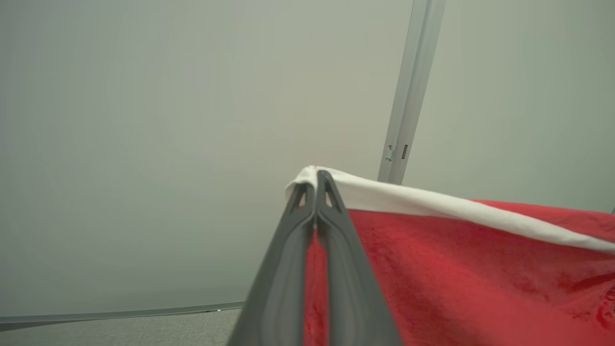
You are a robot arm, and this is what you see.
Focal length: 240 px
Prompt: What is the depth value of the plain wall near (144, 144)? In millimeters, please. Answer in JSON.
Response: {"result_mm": 406}

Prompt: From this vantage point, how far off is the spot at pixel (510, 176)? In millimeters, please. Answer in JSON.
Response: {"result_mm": 615}

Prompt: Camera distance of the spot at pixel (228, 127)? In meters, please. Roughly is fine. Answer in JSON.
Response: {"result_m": 0.43}

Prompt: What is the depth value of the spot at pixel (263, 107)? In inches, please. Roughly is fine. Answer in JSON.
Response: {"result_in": 17}

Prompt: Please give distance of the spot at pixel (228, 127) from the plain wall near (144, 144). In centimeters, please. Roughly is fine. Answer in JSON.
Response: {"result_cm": 15}

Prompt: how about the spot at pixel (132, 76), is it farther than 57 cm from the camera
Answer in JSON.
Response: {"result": false}

